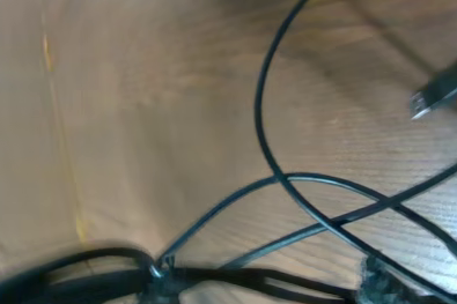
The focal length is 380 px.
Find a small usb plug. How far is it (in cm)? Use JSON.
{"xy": [452, 81], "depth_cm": 21.0}
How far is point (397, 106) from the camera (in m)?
0.239
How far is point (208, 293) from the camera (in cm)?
47.9
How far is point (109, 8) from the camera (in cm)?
55.1
